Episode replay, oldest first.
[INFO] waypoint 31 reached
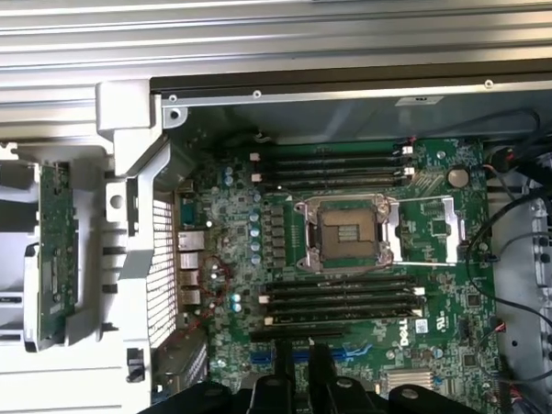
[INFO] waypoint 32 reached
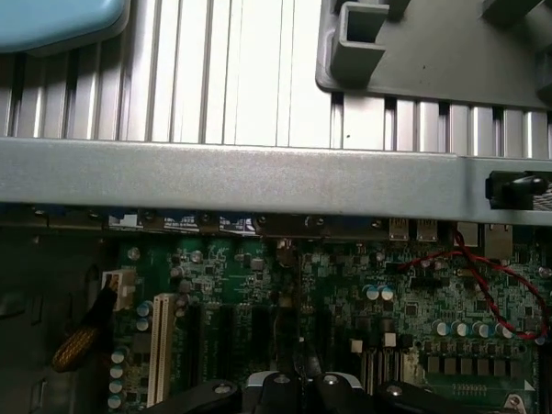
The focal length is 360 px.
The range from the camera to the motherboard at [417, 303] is 23.5 centimeters.
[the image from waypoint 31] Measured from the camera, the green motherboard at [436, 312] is 35.1 centimeters away.
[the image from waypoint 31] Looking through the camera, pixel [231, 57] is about 38.9 centimeters away.
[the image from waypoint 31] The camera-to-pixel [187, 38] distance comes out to 38.9 centimeters.
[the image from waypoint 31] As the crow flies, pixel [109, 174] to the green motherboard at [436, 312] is 36.1 centimeters.
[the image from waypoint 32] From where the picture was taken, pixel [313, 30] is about 26.9 centimeters away.
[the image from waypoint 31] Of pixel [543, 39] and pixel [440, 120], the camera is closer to pixel [440, 120].
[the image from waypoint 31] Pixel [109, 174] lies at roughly 37.7 centimeters from the camera.
